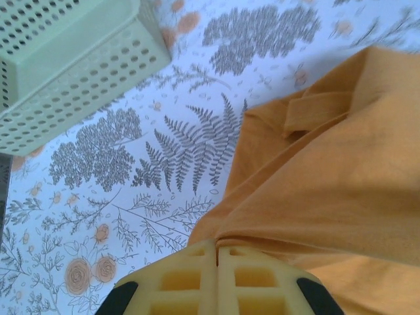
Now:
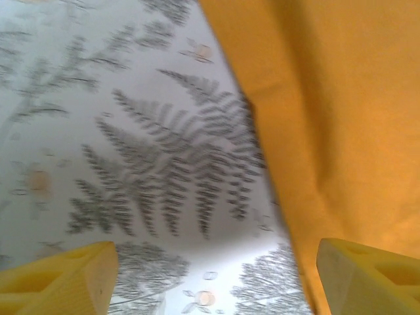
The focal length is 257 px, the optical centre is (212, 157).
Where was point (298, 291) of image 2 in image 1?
out of view
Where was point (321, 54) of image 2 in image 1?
out of view
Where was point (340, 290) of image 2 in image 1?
on the gripper
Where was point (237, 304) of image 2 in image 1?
out of view
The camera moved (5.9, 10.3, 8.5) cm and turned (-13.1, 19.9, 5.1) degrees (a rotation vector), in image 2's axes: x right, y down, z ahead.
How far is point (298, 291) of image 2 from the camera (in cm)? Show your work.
Match in image 1: out of view, so can't triangulate
Depth ≈ 14.5 cm
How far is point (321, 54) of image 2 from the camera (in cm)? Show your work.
Match in image 1: out of view, so can't triangulate
Depth ≈ 13.8 cm
